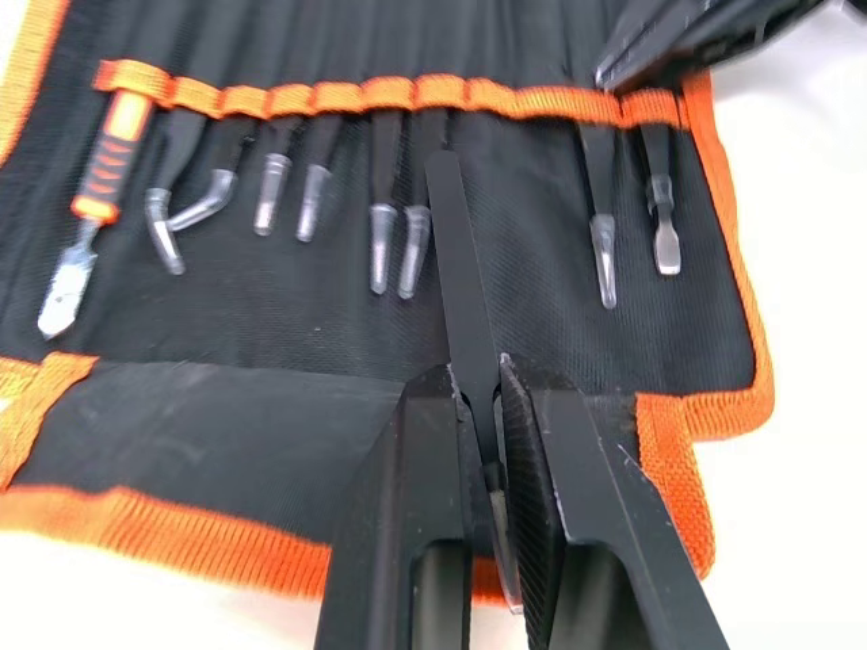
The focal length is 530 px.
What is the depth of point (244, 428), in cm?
12.4
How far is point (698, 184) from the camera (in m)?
0.153
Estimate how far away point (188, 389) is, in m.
0.131
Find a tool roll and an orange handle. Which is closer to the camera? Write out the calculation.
Tool roll: pixel (191, 429), depth ≈ 12.4 cm
Orange handle: pixel (113, 156), depth ≈ 15.6 cm
Depths: 12.4 < 15.6
Closer to the camera: tool roll
